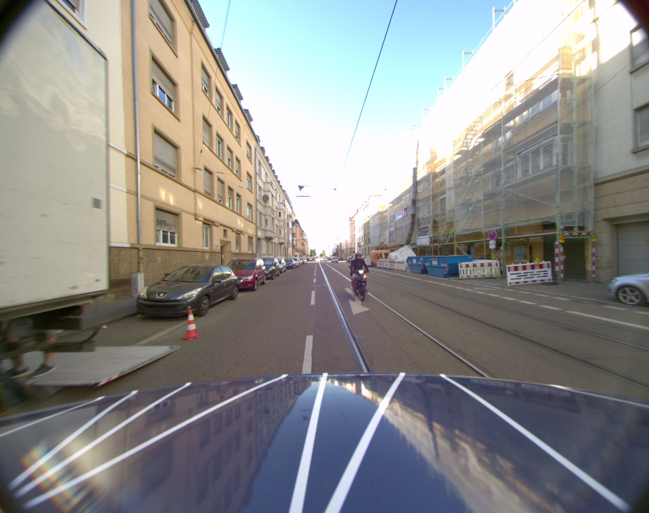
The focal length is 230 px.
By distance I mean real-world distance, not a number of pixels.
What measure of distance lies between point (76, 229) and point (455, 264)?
17065 millimetres

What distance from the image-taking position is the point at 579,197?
432 inches

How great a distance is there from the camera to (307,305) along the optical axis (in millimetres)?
7999

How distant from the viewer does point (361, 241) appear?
219ft

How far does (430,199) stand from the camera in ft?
72.7

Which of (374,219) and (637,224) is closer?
(637,224)

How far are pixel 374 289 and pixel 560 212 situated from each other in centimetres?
1072

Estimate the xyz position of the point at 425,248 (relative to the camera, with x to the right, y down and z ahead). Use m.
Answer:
(11.95, -1.31, 27.39)

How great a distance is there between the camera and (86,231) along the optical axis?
2448mm

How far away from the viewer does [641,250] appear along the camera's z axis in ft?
31.1

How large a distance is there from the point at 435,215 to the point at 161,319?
73.7 ft

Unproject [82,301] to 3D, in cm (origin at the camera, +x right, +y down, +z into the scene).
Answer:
(-258, 45, 242)

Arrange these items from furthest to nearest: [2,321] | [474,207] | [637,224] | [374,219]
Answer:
[374,219] > [474,207] > [637,224] > [2,321]

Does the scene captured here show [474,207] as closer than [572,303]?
No

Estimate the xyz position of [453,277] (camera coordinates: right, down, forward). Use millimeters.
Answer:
(8868, 1304, 15832)

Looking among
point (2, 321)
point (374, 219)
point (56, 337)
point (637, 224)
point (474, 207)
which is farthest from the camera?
point (374, 219)

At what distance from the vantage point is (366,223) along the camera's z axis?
59387mm

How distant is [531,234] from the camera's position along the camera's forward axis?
465 inches

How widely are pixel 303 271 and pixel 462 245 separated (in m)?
15.9

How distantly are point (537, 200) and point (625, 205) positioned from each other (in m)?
2.77

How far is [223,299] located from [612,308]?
40.7 ft

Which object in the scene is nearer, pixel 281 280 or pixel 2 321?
pixel 2 321

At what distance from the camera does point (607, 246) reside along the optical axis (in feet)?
33.6
